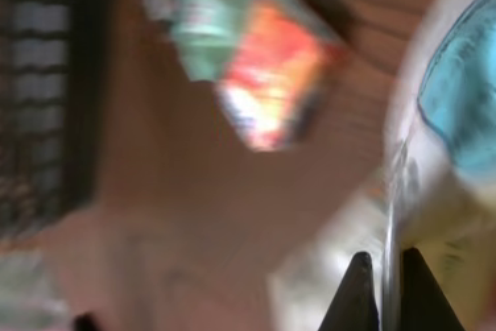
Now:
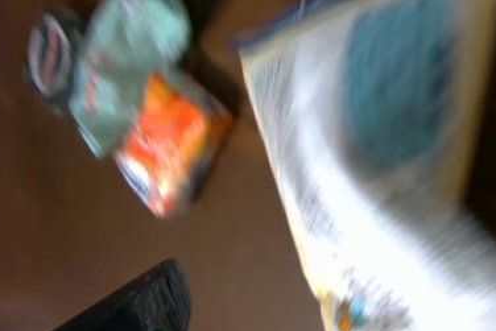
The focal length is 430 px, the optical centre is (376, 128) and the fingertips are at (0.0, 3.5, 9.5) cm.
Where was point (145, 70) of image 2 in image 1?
out of view
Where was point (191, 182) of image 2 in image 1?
[298, 118]
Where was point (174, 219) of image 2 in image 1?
[276, 154]
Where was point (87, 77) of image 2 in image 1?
out of view
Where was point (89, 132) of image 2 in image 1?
[190, 55]
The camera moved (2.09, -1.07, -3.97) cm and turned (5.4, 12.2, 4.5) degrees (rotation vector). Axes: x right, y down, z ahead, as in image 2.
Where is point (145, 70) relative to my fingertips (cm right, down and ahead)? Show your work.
Same point in image 1: out of view, so can't triangulate
Estimated depth ≈ 24.5 cm
Right of the camera ≈ -13.3 cm
Down from the camera ≈ -3.4 cm
From the fingertips = (right, down, depth) - fingertips = (-13.3, -3.4, 24.5) - (0.0, 3.5, 9.5) = (-13.3, -6.9, 15.0) cm
Between the fingers? no
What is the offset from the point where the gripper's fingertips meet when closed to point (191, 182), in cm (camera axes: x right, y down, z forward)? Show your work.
Same point in image 1: (298, 118)
Lens distortion: small
With the camera's turn undone = (298, 118) rotated by (-5.4, -12.2, -4.5) degrees = (199, 170)
Parallax in y = 170 - 182 = -12 px
Pixels from centre = 170 - 128 = 42 px
Depth = (focal length * move down - pixels from centre * move ahead) / parallax = (430 * (-1.07) - 42 * (-3.97)) / (-12) = (-460.1 - (-166.74)) / (-12) = -293.36 / (-12) = 24.4 cm
Right of the camera = (x - centre x) * depth / focal length = (191 - 376) * 24.4 / 430 = -10.5 cm
Down from the camera = (y - centre y) * depth / focal length = (182 - 128) * 24.4 / 430 = 3.1 cm
From the fingertips = (right, down, depth) - fingertips = (-10.5, 3.1, 24.4) - (0.0, 3.5, 9.5) = (-10.5, -0.4, 14.9) cm
Between the fingers? no
